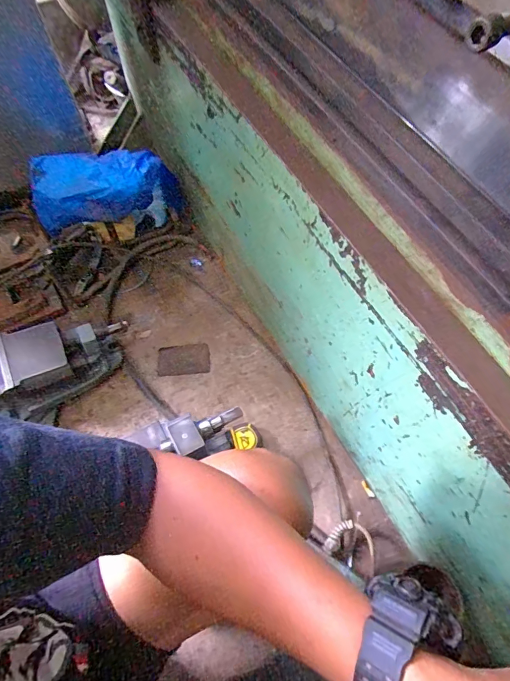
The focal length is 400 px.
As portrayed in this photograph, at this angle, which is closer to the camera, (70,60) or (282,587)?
(282,587)

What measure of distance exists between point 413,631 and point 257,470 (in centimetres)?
18.9

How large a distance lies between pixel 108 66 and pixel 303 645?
1.318 m

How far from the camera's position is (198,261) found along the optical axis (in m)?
1.055

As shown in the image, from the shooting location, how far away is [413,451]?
1.813 feet

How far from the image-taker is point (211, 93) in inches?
25.03

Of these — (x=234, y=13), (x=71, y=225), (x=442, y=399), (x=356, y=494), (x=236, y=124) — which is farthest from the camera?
(x=71, y=225)

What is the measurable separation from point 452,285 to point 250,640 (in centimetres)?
69.5

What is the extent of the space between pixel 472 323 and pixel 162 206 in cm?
80.9

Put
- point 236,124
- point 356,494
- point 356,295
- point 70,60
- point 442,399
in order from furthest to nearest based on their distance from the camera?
point 70,60
point 356,494
point 236,124
point 356,295
point 442,399

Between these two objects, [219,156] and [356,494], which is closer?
[219,156]

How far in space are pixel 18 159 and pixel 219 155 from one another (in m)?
0.438

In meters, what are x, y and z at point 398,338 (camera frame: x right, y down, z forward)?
(0.164, -0.003, 0.456)

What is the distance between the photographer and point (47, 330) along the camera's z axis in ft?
2.585

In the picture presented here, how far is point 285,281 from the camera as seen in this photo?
69.0 centimetres

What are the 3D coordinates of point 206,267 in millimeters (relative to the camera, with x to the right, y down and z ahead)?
(-128, -193, 1051)

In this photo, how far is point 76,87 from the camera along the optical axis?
1.227m

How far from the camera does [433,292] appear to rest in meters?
0.421

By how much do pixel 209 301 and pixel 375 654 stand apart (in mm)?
865

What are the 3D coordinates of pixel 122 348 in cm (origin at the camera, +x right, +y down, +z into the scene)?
(-30.2, 1.8, 91.0)

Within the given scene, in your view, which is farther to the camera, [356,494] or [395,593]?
[356,494]

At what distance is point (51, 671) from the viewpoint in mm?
328

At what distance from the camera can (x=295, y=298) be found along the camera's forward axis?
68.1 centimetres
